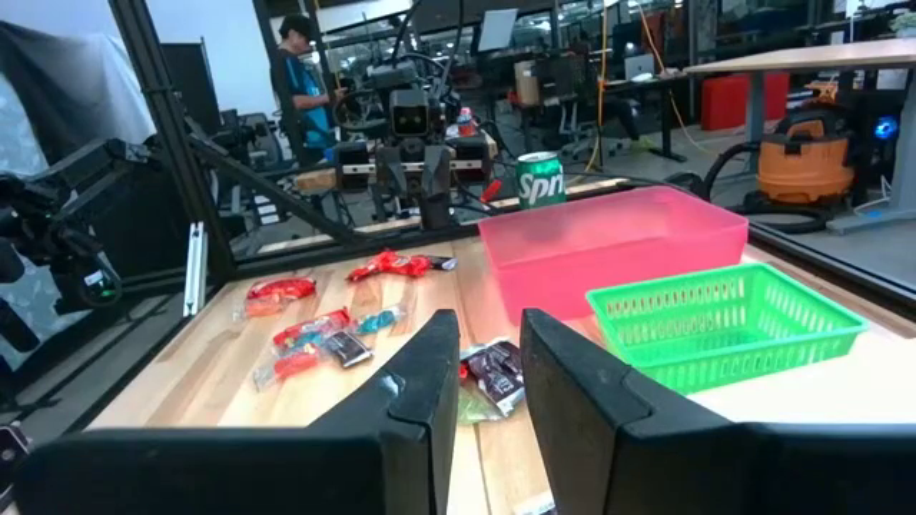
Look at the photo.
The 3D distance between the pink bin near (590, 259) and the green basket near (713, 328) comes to 0.119 m.
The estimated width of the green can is 0.059 m.
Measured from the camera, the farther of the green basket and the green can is the green can.
